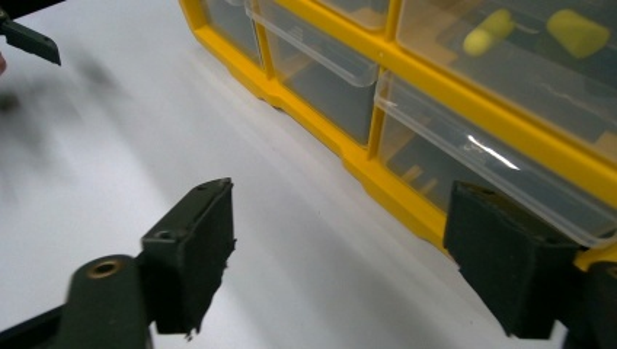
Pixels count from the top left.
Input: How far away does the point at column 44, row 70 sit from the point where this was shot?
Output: The point at column 44, row 70 lies at roughly 35.6 cm from the camera.
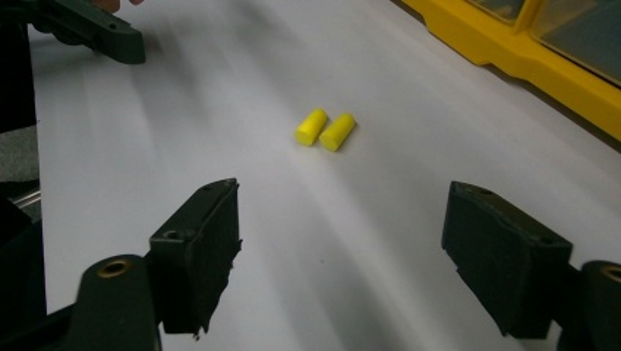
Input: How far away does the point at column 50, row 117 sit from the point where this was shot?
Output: The point at column 50, row 117 lies at roughly 24.6 cm from the camera.
